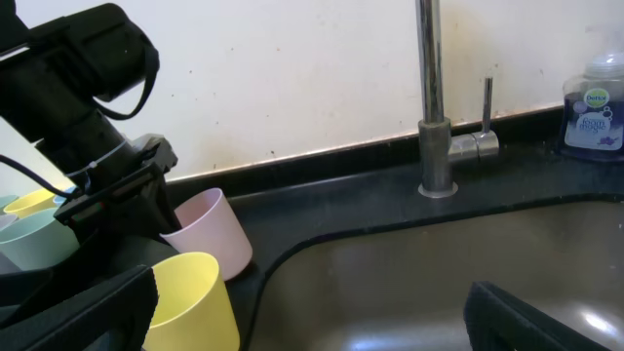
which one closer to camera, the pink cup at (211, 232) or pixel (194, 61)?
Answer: The pink cup at (211, 232), by the look of it.
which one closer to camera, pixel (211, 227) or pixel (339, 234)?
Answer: Pixel (211, 227), by the look of it.
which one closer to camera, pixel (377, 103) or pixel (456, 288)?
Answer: Pixel (456, 288), by the look of it.
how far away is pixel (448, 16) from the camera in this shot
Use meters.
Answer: Estimated at 0.423 m.
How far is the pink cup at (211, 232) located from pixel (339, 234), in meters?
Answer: That's roughly 0.149 m.
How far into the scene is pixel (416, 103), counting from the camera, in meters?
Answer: Estimated at 0.459 m.
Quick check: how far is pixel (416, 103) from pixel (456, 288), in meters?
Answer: Just about 0.253 m.
